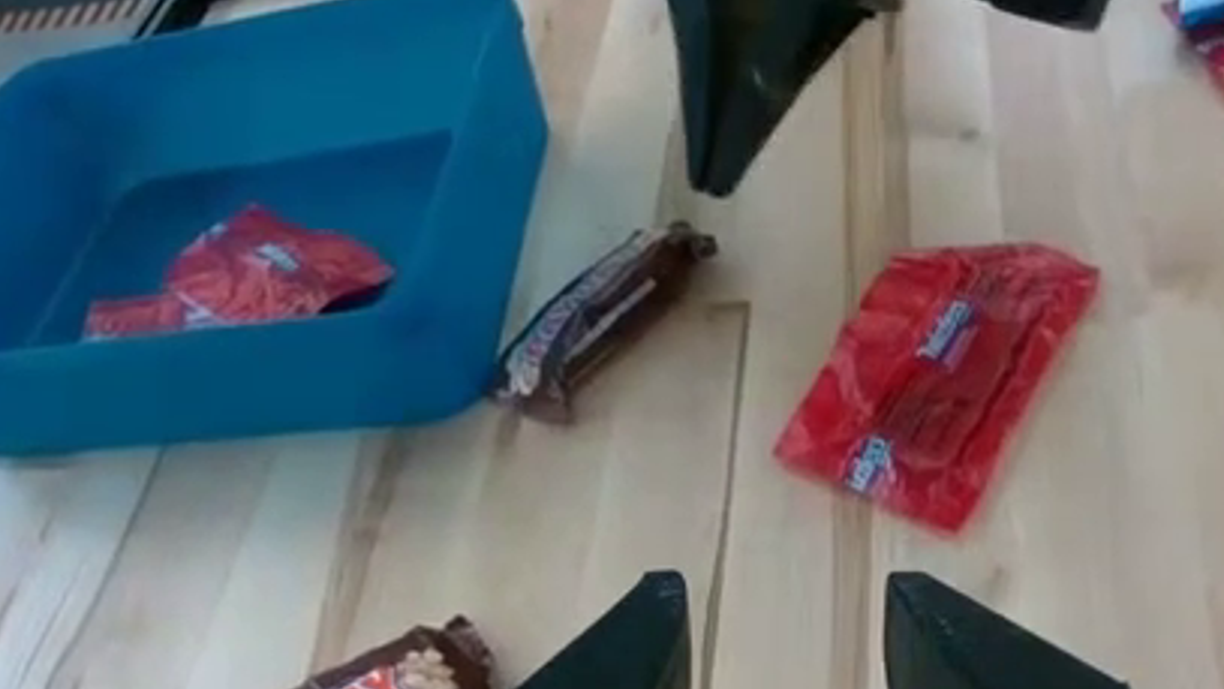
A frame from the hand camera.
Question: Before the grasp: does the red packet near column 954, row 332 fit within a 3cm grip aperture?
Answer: no

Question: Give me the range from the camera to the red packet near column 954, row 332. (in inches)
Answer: 12.1in

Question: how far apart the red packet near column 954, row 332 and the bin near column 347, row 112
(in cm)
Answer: 30.4cm

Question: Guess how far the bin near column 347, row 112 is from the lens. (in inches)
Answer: 17.6in

